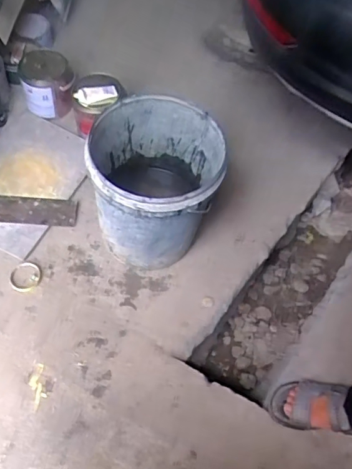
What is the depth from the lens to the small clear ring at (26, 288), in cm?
121.9
